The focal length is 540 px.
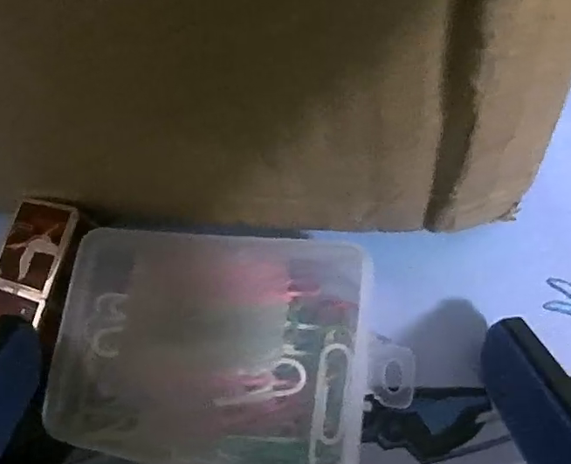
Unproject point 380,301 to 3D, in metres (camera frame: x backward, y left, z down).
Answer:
(-0.129, -0.023, 0.017)

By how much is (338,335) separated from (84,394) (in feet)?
0.187

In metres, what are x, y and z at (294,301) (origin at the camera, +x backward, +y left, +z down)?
(-0.109, -0.002, 0.014)

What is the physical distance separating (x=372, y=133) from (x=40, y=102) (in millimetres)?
55

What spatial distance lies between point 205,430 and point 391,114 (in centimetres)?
7.1

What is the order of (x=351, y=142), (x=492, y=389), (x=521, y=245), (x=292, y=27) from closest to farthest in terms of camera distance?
(x=292, y=27) → (x=351, y=142) → (x=492, y=389) → (x=521, y=245)

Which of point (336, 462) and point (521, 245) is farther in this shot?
point (521, 245)

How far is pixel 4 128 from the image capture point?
0.307ft

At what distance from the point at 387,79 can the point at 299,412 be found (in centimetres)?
6.7

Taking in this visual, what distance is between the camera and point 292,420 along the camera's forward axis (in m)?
0.103

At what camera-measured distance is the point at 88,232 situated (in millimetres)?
123

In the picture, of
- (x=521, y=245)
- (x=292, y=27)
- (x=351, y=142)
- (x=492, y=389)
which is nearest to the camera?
(x=292, y=27)

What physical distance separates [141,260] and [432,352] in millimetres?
70

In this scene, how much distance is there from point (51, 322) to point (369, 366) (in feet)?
0.249

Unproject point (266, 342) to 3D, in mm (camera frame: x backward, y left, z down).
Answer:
(-108, 4, 22)

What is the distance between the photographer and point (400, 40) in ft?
0.198

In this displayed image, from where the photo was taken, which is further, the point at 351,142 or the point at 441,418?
the point at 441,418

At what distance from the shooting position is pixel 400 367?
0.399 feet

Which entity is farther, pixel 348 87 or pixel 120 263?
pixel 120 263

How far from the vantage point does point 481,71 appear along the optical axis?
6.4 cm

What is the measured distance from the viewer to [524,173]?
3.97 inches

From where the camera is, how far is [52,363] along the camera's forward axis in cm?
11.4

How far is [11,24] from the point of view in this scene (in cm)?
6.3
